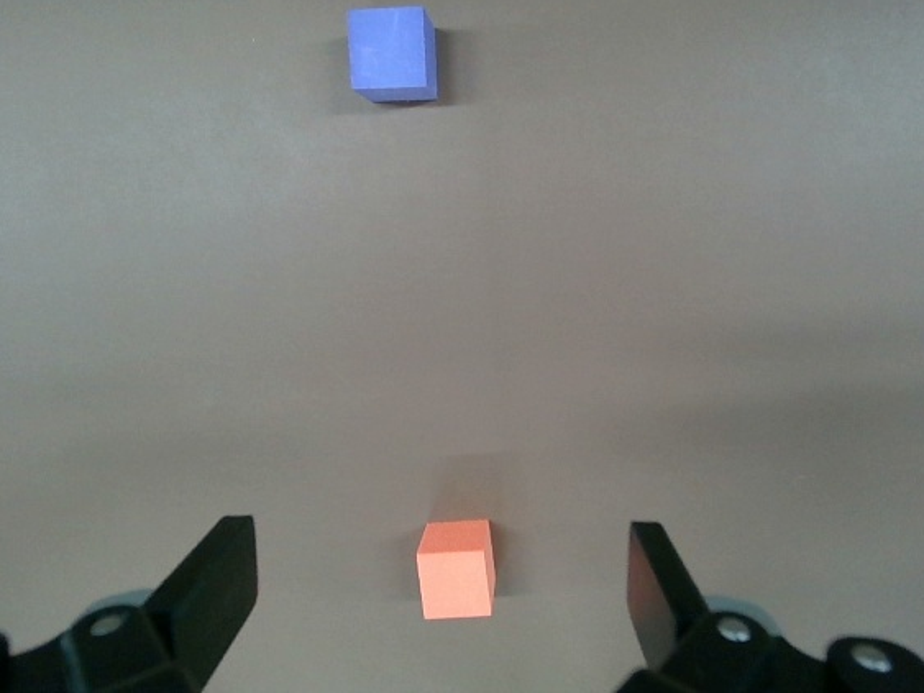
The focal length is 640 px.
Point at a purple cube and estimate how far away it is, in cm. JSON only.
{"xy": [391, 53], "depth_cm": 48.8}
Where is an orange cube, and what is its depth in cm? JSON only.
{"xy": [455, 570], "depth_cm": 55.5}
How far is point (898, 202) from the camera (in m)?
0.542
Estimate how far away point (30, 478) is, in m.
0.628
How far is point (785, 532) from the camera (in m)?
0.594
